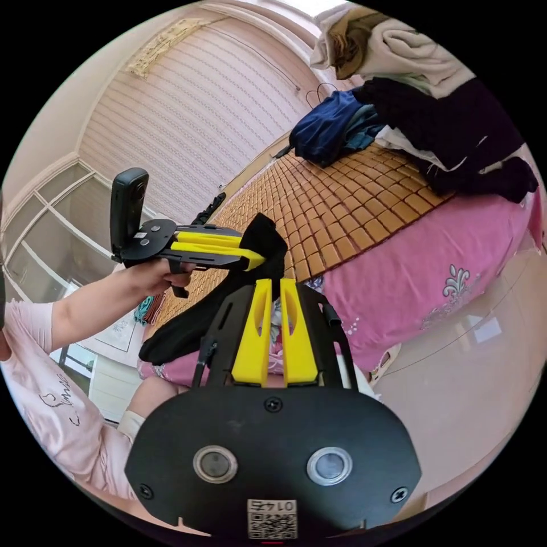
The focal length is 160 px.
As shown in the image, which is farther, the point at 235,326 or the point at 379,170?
the point at 379,170

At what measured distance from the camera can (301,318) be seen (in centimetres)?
8.3

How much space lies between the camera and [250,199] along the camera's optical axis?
0.62 meters

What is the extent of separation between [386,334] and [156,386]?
0.75 m

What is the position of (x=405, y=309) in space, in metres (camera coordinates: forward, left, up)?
(0.138, -0.142, -0.033)

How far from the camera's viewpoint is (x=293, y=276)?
0.24m

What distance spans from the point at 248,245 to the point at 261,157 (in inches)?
54.14

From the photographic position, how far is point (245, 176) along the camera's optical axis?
1.10 m

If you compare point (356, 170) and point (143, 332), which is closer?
point (356, 170)

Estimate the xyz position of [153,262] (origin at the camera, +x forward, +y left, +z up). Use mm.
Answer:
(150, 137, 19)

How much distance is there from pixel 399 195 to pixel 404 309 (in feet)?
0.51

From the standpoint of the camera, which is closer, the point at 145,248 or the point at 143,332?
the point at 145,248

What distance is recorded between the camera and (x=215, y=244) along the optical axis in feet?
0.59

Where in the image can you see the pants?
(188, 328)

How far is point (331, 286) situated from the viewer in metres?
0.19

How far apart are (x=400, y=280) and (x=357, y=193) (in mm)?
167

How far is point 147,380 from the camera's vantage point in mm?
452

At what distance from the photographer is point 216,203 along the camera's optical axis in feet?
3.84
